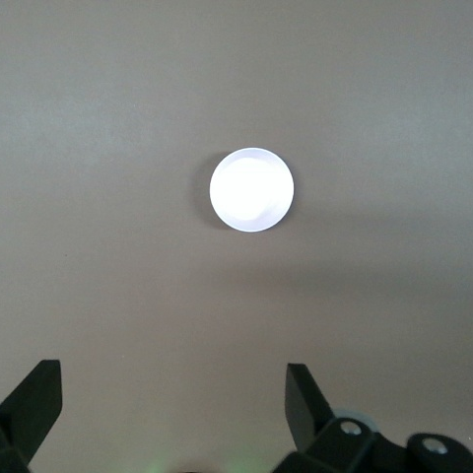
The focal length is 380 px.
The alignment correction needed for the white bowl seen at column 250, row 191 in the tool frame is 3.5 in to the right and 3.9 in up.
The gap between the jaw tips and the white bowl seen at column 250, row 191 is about 17.6 in.
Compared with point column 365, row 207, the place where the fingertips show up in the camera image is lower.
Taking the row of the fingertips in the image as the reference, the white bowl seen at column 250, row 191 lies above it.
